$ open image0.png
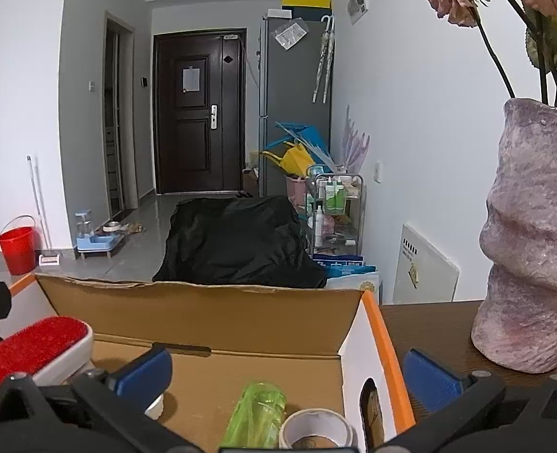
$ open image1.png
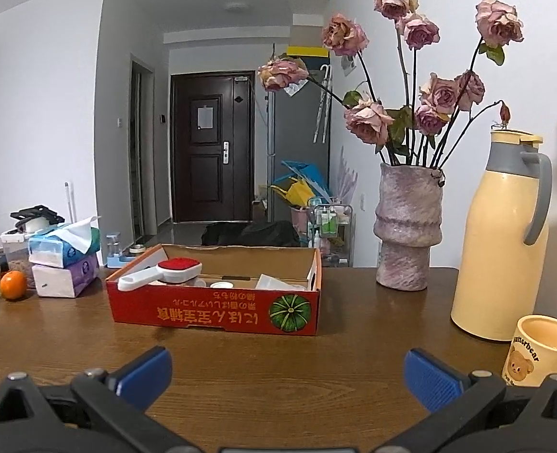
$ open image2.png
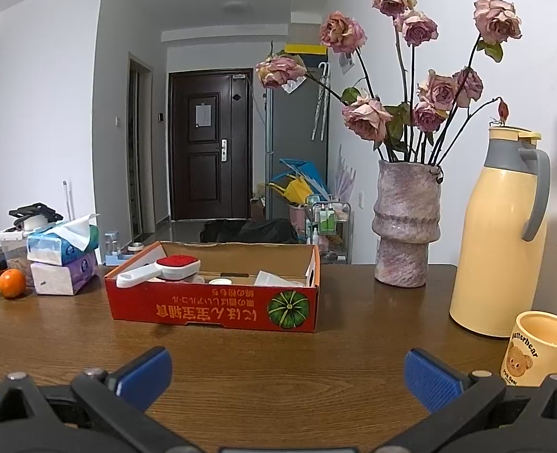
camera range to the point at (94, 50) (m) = 2.50
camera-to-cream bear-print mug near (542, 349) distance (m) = 0.30
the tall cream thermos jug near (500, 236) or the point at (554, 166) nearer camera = tall cream thermos jug near (500, 236)
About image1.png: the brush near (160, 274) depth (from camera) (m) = 0.55
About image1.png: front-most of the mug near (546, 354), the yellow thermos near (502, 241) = mug
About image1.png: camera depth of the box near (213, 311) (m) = 0.51
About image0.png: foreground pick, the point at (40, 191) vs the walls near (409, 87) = walls near (409, 87)
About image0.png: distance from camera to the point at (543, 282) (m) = 0.23
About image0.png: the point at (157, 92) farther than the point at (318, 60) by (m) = 1.61
